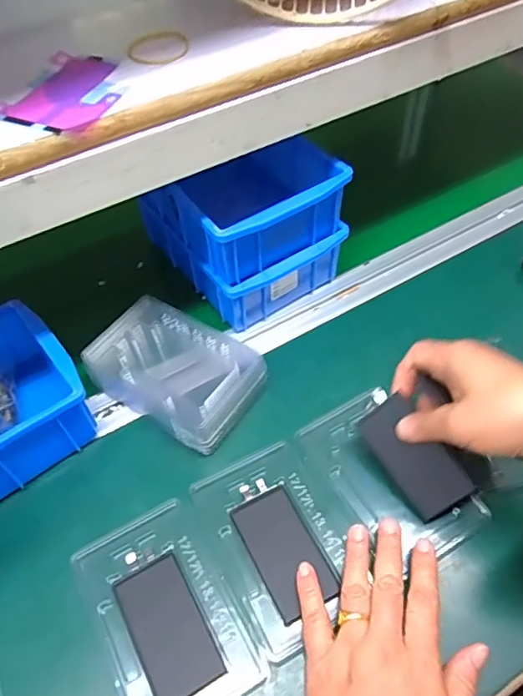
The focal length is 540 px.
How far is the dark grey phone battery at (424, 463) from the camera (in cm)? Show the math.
Edges: (375, 408), (453, 508)
True size ~ 9.1 cm
Size in pixels = sqrt((453 - 375)**2 + (508 - 408)**2) = 127 px
Depth = focal length * true size / size in pixels = 540 * 9.1 / 127 = 38.7 cm
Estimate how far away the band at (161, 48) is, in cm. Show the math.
Edges: (127, 55), (189, 44)
True size ~ 4.2 cm
Size in pixels = sqrt((189 - 127)**2 + (55 - 44)**2) = 63 px
Depth = focal length * true size / size in pixels = 540 * 4.2 / 63 = 36.0 cm
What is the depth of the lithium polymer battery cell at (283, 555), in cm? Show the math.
Edges: (240, 504), (301, 616)
True size ~ 8.8 cm
Size in pixels = sqrt((301 - 240)**2 + (616 - 504)**2) = 128 px
Depth = focal length * true size / size in pixels = 540 * 8.8 / 128 = 37.1 cm
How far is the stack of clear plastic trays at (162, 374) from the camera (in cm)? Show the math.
Edges: (106, 328), (241, 415)
True size ~ 13.4 cm
Size in pixels = sqrt((241 - 106)**2 + (415 - 328)**2) = 161 px
Depth = focal length * true size / size in pixels = 540 * 13.4 / 161 = 44.9 cm
